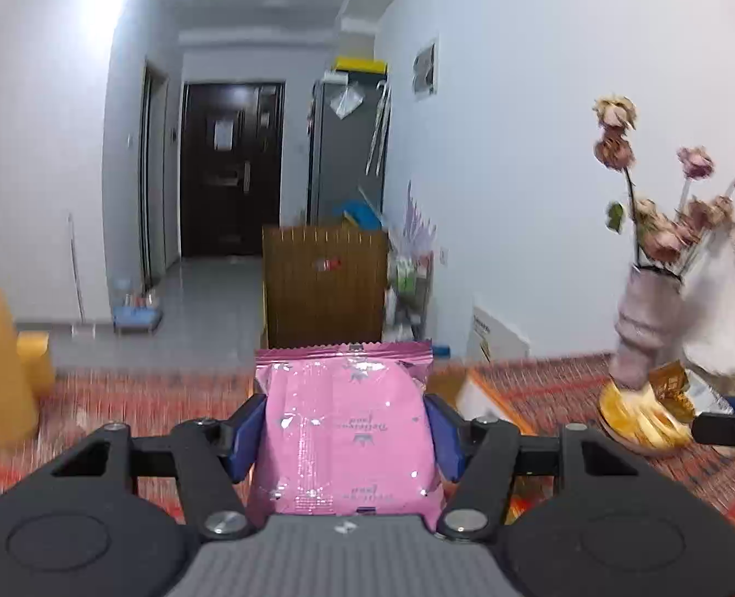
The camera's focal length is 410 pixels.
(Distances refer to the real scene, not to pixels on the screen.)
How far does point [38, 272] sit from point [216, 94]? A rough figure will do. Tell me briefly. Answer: The estimated distance from point [38, 272] to point [216, 94] is 9 feet.
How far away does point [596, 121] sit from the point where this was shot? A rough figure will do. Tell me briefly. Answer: The scene depth at point [596, 121] is 3 feet.
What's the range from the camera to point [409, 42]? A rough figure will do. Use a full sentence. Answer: Relative to the camera, point [409, 42] sits at a depth of 8 feet.
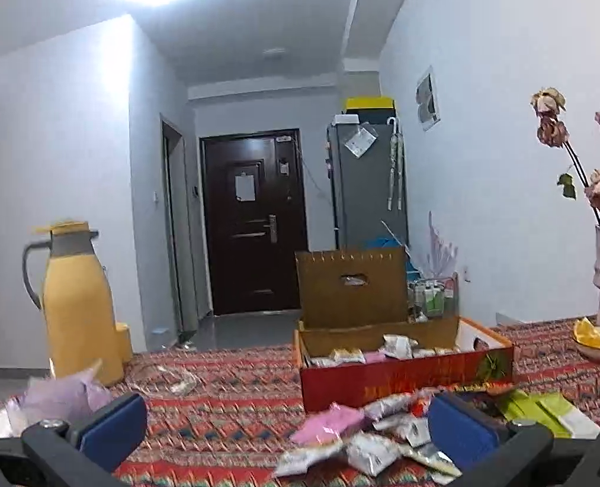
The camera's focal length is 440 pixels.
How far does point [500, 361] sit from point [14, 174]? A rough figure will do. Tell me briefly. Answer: The estimated distance from point [500, 361] to point [14, 174] is 11 feet.
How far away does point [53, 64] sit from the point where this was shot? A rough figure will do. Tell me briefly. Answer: The scene depth at point [53, 64] is 9 feet.
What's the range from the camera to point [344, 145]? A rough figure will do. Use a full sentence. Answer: Relative to the camera, point [344, 145] sits at a depth of 11 feet.
